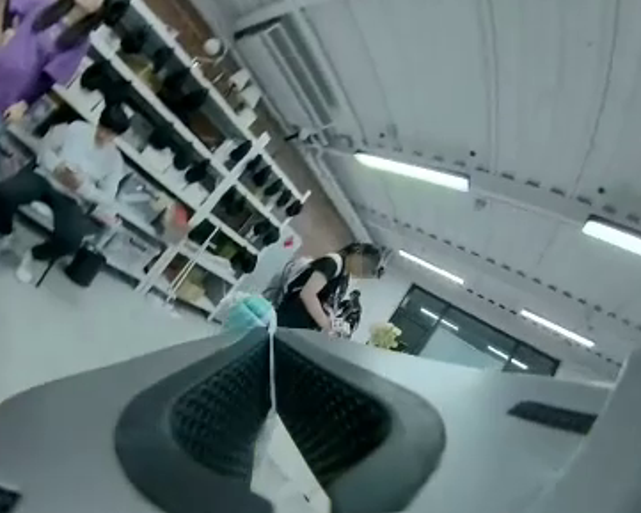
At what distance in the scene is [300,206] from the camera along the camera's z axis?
315.0cm

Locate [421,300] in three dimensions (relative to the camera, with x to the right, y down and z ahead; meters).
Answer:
(2.203, 0.997, 5.973)

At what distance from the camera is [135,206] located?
6.124ft

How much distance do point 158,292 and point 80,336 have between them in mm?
1157

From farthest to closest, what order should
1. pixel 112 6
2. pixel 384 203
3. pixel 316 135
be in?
pixel 384 203
pixel 316 135
pixel 112 6

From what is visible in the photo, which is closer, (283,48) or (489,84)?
(489,84)

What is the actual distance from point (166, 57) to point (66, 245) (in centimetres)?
152.5

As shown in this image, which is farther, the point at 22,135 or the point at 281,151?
the point at 281,151

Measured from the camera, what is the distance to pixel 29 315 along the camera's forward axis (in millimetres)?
964

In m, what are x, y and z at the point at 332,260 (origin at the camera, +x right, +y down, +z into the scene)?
(0.079, 0.024, 1.732)

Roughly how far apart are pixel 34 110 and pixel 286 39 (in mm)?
2156

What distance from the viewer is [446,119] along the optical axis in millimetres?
2147

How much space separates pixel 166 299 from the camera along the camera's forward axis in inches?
94.89

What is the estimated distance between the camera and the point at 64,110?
1200 millimetres

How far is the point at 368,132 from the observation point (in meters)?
2.984

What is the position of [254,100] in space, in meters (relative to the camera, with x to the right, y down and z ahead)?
(-0.588, -1.465, 2.197)

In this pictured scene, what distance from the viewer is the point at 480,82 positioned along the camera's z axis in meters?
1.614

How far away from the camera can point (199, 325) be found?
9.085 ft

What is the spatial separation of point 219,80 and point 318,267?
2005 mm

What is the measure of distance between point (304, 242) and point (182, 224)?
2.584m

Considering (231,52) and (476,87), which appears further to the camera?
(231,52)

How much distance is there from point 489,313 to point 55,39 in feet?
22.737

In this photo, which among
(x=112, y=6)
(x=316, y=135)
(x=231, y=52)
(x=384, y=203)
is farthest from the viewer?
(x=384, y=203)
